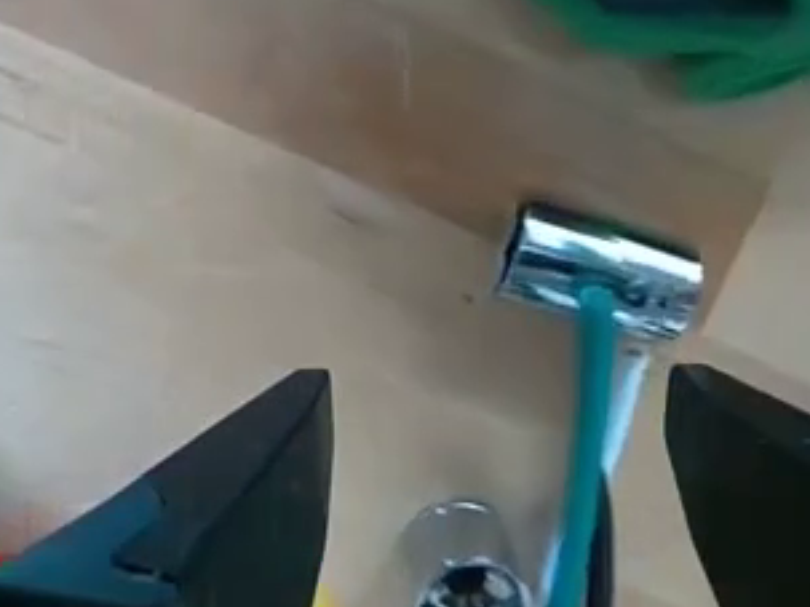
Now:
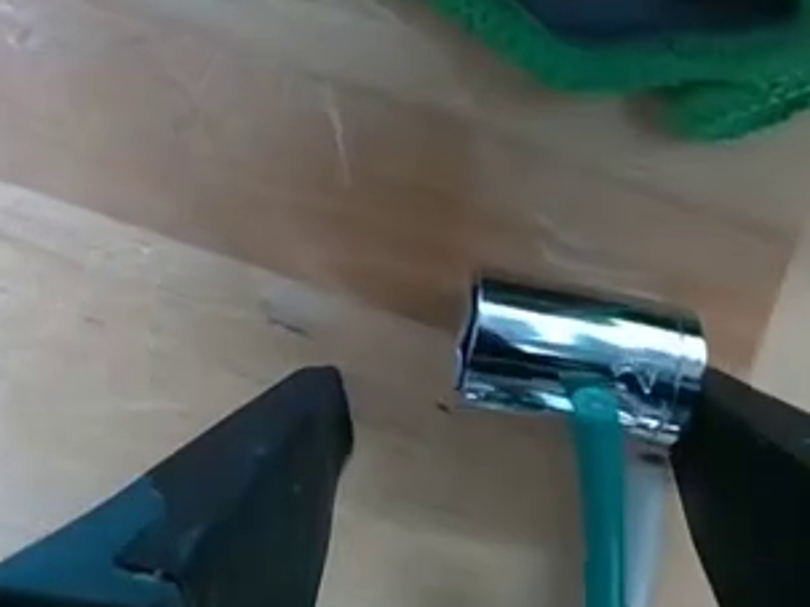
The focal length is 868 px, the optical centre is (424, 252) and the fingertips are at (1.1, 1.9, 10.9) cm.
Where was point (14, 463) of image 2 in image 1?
[119, 310]
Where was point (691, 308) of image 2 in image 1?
[691, 240]
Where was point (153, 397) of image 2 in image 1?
[234, 266]
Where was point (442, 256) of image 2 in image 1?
[479, 171]
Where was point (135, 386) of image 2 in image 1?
[219, 256]
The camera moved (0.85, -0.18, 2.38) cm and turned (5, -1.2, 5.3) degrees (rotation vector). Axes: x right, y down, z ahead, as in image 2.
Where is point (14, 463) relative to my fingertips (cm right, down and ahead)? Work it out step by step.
Same point in image 1: (119, 310)
Lens distortion: small
Corrected for the turn = (119, 310) rotated by (-5, 1.2, -5.3) degrees = (146, 413)
Disparity in x = 146 - 14 = 132 px
Pixels from centre = 146 - 424 = -278 px
Depth = (focal length * move right - pixels from centre * move ahead) / disparity = (868 * 0.85 - (-278) * 2.38) / 132 = (737.8 - (-661.64)) / 132 = 1399.44 / 132 = 10.6 cm
Right of the camera = (x - centre x) * depth / focal length = (14 - 424) * 10.6 / 868 = -5.0 cm
Down from the camera = (y - centre y) * depth / focal length = (463 - 252) * 10.6 / 868 = 2.6 cm
From the fingertips = (right, down, depth) - fingertips = (-5.0, 2.6, 10.6) - (1.1, 1.9, 10.9) = (-6.1, 0.7, -0.3) cm
Between the fingers? no
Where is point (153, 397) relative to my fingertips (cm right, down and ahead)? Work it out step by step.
Same point in image 1: (234, 266)
Lens distortion: small
Corrected for the turn = (234, 266) rotated by (-5, 1.2, -5.3) degrees = (257, 358)
Disparity in x = 257 - 153 = 104 px
Pixels from centre = 257 - 424 = -167 px
Depth = (focal length * move right - pixels from centre * move ahead) / disparity = (868 * 0.85 - (-167) * 2.38) / 104 = (737.8 - (-397.46)) / 104 = 1135.26 / 104 = 10.9 cm
Right of the camera = (x - centre x) * depth / focal length = (153 - 424) * 10.9 / 868 = -3.4 cm
Down from the camera = (y - centre y) * depth / focal length = (397 - 252) * 10.9 / 868 = 1.8 cm
From the fingertips = (right, down, depth) - fingertips = (-3.4, 1.8, 10.9) - (1.1, 1.9, 10.9) = (-4.5, -0.1, 0.0) cm
Between the fingers? maybe
